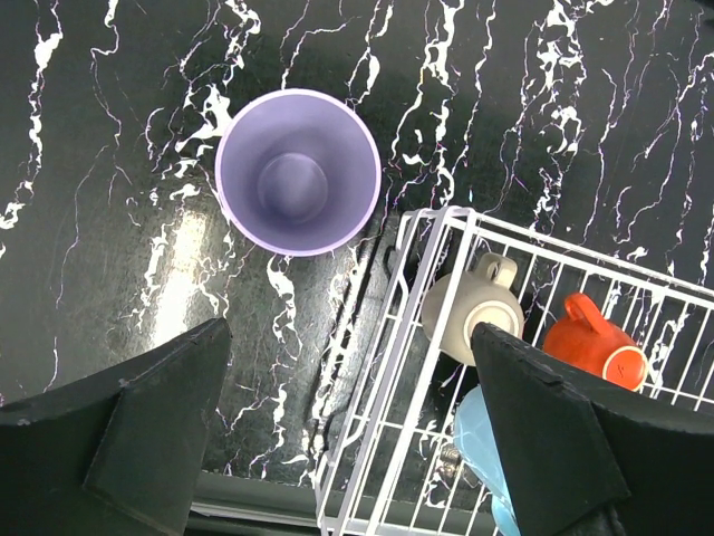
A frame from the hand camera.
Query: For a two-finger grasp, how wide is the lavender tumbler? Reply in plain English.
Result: The lavender tumbler is approximately 8.7 cm in width.
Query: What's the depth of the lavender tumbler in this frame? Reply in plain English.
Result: From where the picture was taken, the lavender tumbler is about 35.2 cm away.
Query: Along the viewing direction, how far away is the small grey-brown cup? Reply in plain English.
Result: From where the picture was taken, the small grey-brown cup is about 28.9 cm away.
